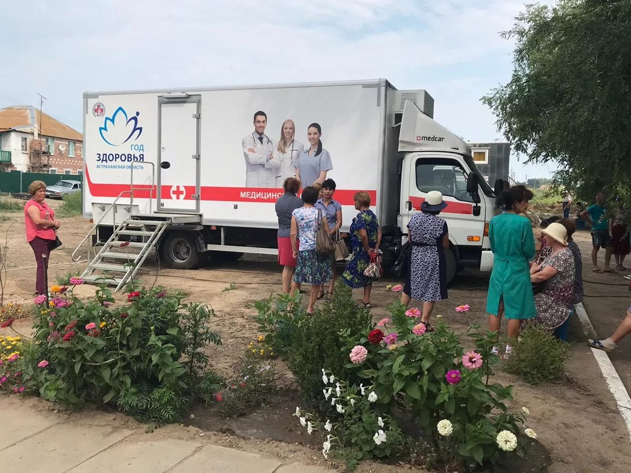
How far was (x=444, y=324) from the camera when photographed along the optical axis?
354cm

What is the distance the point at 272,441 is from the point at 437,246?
335 cm

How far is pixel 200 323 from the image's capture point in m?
4.46

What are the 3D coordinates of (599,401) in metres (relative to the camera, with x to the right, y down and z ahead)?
(2.35, 1.36, 4.68)

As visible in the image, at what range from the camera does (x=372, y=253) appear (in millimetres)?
7296

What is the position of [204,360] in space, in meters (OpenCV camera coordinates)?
(-0.87, 0.98, 4.40)

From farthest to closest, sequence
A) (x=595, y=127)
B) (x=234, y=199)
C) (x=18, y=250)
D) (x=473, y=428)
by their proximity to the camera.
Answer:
(x=18, y=250)
(x=234, y=199)
(x=595, y=127)
(x=473, y=428)

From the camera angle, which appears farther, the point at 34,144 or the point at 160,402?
the point at 34,144

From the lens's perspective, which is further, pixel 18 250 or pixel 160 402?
pixel 18 250

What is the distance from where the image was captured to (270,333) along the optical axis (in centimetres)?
547

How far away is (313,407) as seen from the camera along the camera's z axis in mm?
3919

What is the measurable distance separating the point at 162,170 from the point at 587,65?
7473 mm

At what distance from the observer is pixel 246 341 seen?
240 inches

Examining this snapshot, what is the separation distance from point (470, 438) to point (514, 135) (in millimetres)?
16623

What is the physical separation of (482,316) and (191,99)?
6.52m

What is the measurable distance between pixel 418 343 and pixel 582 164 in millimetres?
4904

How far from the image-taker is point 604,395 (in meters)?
4.82

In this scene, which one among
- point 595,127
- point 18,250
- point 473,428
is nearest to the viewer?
point 473,428

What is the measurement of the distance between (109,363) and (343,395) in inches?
66.4

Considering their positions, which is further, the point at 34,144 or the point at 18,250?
the point at 34,144

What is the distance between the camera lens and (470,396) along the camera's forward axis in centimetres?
324

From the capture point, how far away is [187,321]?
447 cm

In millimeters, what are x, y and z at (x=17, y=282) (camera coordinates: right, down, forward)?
(-5095, 777, 9485)
